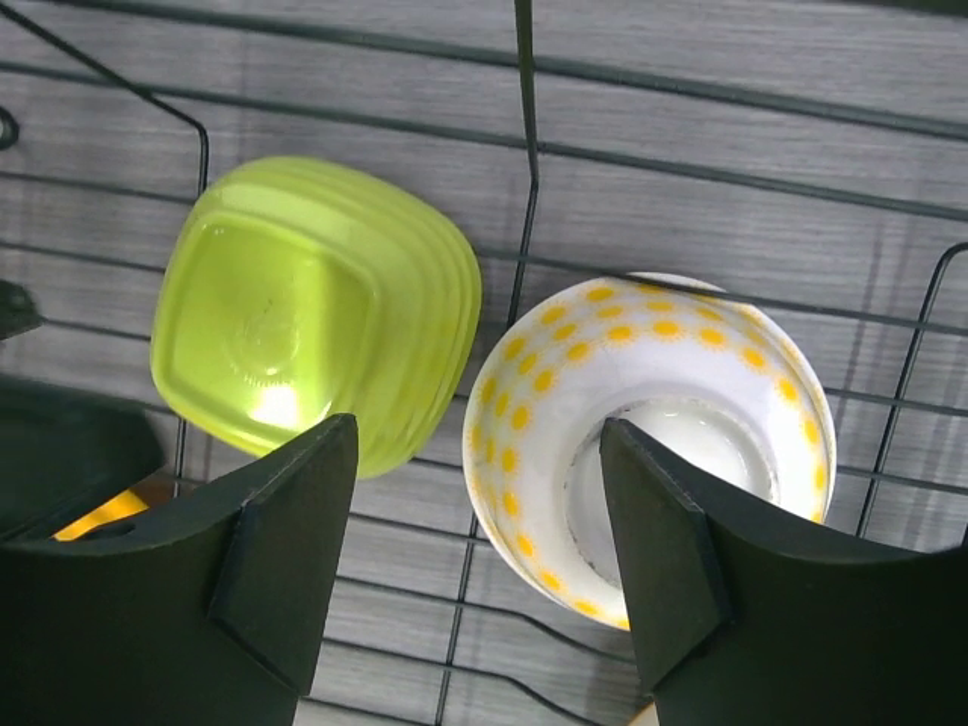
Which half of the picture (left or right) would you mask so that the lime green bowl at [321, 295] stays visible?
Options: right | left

right

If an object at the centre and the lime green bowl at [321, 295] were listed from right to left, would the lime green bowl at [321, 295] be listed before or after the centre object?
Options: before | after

after

